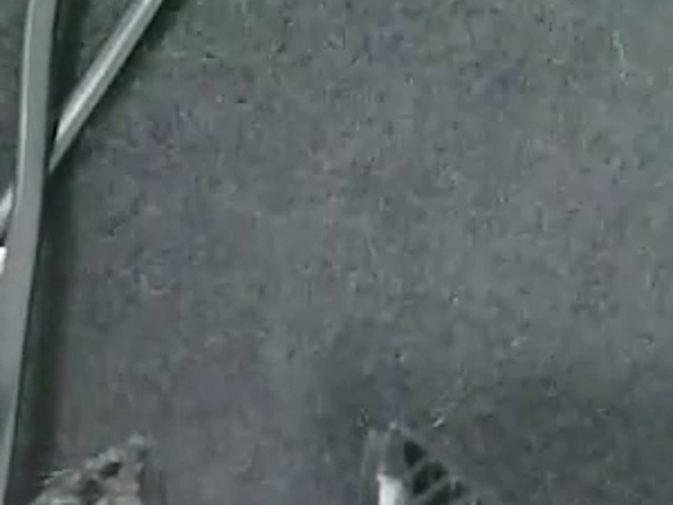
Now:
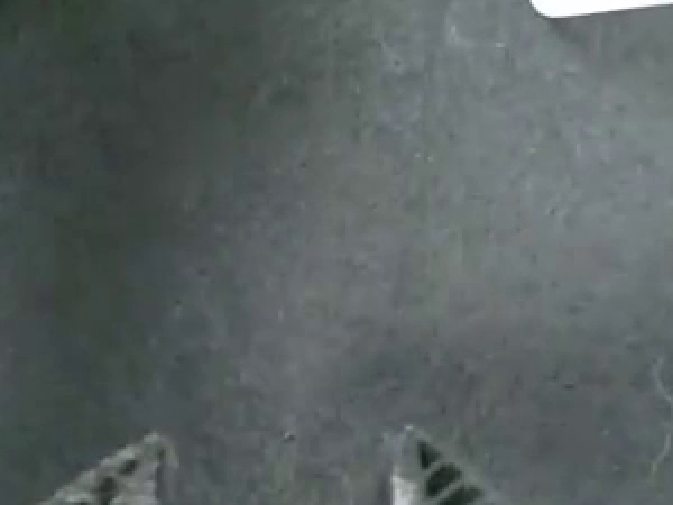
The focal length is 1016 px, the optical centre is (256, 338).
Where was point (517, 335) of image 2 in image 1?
out of view
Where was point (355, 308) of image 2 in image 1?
[532, 310]
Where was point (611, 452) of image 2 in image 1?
out of view
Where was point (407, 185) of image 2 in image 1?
[612, 198]
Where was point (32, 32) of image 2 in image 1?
out of view
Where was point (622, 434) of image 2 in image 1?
out of view
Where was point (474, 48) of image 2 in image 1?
out of view
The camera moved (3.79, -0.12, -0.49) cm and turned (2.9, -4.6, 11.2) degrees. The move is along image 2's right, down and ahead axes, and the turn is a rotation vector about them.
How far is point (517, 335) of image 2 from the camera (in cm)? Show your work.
In image 1: out of view, so can't triangulate
Depth ≈ 15.3 cm
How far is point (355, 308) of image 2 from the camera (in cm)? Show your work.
In image 1: (532, 310)
Lens distortion: small
With the camera's turn undone = (532, 310) rotated by (-2.9, 4.6, -11.2) degrees = (615, 299)
Shift in x = 615 - 355 = 260 px
Pixels from centre = 615 - 256 = 359 px
Depth = (focal length * move right - pixels from centre * move ahead) / shift = (1016 * 3.79 - 359 * (-0.49)) / 260 = (3850.64 - (-175.91)) / 260 = 4026.55 / 260 = 15.5 cm
